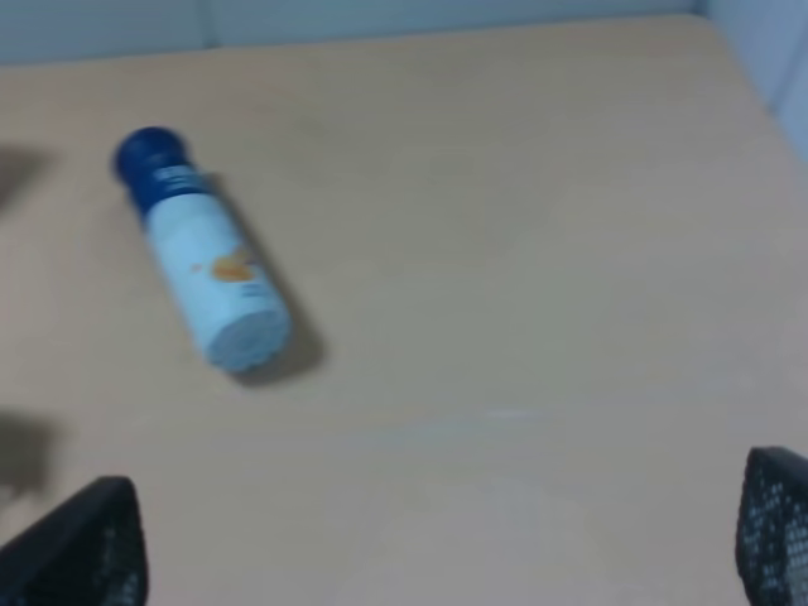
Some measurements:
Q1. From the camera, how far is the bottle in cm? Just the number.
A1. 40.8

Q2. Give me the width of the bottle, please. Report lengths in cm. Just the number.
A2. 5.0

